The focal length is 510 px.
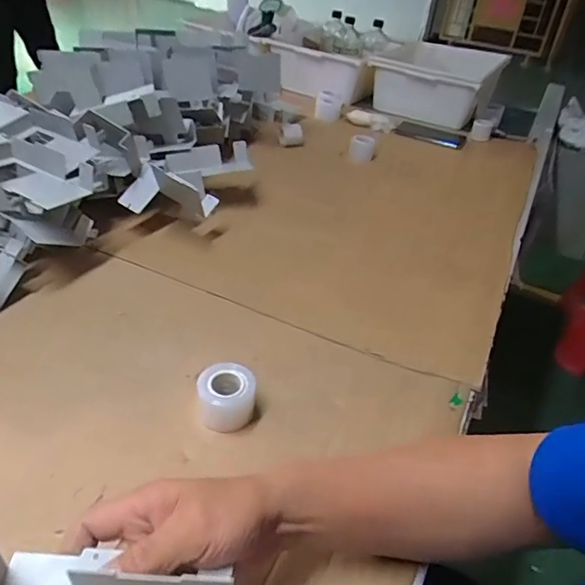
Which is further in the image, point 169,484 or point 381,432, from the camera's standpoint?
point 381,432

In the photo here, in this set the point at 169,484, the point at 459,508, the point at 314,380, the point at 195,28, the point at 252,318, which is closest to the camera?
the point at 169,484

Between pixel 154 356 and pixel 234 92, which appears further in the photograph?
pixel 234 92

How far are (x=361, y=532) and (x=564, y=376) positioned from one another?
1.53 m

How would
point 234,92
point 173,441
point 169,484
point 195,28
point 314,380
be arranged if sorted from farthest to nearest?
point 195,28, point 234,92, point 314,380, point 173,441, point 169,484

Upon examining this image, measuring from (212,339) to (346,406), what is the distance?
6.88 inches

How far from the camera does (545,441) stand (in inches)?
15.78

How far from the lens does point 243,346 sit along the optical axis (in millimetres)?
598

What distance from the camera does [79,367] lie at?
577 mm

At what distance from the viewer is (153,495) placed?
331 mm

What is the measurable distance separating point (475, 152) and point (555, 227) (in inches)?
17.66

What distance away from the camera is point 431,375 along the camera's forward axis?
586 millimetres

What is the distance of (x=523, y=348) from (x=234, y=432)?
1.76 meters

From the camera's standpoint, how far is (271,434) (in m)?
0.51

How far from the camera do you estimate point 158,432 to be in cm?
50.8

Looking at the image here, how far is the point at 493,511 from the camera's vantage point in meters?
0.39

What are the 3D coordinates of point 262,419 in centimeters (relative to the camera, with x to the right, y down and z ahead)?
(-3.1, 13.1, 52.5)

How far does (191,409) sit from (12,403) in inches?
7.29

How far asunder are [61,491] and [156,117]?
23.42 inches

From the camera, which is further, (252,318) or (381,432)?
(252,318)

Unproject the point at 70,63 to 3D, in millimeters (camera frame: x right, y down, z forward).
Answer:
(-393, -405, 902)

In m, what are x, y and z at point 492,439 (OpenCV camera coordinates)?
(0.168, 0.123, 0.427)

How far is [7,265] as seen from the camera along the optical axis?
61.8 cm
